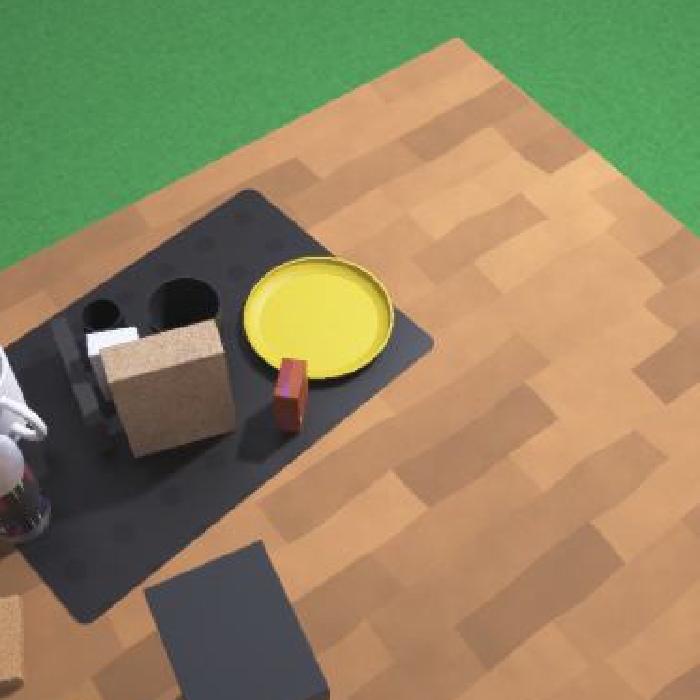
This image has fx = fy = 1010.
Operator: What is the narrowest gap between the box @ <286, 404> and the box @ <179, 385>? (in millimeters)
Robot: 37 mm.
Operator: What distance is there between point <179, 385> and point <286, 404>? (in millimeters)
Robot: 103 mm.
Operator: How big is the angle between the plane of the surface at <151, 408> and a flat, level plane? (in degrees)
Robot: 90 degrees.
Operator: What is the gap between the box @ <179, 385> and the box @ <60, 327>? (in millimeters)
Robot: 16 mm.
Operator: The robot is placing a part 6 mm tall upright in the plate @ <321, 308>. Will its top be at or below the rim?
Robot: Yes.
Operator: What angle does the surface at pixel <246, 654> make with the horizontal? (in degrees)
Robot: 0 degrees.
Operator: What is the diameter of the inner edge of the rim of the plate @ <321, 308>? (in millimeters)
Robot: 145 mm.
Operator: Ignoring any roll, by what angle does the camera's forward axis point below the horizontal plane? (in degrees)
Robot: 56 degrees.
